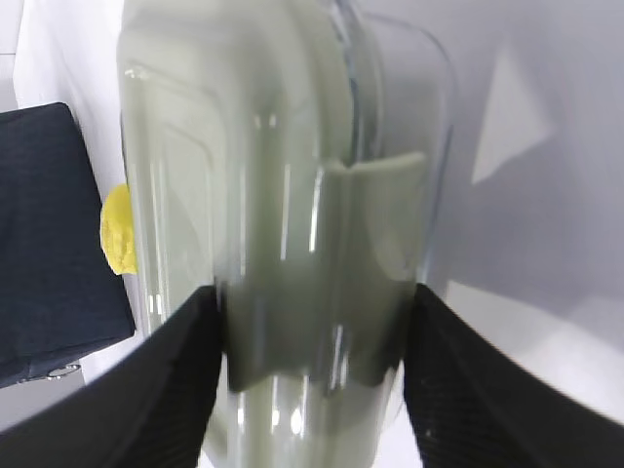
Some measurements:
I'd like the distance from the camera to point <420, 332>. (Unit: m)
0.100 metres
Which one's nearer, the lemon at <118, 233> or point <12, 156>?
The lemon at <118, 233>
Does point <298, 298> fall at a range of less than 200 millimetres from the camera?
Yep
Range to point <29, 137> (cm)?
43.1 centimetres
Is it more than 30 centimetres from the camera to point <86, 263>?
Yep
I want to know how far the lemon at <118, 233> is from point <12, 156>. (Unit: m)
0.221 metres
